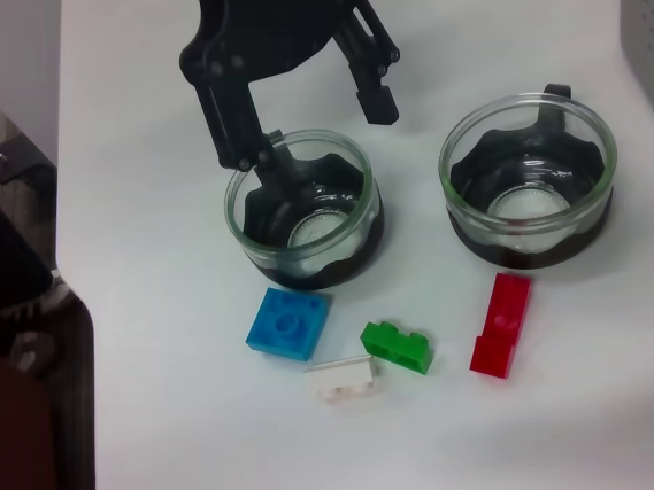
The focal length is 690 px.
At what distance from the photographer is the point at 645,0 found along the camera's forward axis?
32.1 centimetres

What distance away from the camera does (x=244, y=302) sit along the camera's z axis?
14.59 inches

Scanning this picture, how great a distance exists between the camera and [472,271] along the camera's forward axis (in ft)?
1.113

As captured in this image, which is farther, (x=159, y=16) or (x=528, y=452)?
(x=159, y=16)

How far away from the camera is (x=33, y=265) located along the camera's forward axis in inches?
50.70

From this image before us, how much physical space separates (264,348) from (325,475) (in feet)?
0.220

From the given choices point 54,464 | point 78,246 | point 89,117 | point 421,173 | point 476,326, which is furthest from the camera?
point 54,464

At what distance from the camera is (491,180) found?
349 mm

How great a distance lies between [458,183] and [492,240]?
0.042 m

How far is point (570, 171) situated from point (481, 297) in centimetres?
7.4

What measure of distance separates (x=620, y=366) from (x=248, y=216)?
0.187 m

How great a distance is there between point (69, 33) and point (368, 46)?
32.4 centimetres

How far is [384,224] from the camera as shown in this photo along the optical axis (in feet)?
1.211

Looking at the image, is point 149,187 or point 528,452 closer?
point 528,452

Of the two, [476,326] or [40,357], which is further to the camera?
[40,357]

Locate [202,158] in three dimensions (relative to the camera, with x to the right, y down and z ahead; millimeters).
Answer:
(-78, -54, 438)

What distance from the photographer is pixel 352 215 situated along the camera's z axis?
1.055 ft

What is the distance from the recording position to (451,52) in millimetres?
421

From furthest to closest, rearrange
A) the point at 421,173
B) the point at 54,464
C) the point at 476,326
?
the point at 54,464 → the point at 421,173 → the point at 476,326

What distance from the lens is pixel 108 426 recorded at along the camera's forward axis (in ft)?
1.169

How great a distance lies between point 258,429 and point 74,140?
0.866ft

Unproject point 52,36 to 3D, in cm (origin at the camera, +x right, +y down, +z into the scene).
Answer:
(-28.8, -22.0, 74.4)

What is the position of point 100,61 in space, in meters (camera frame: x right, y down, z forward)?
(-0.168, -0.137, 0.524)
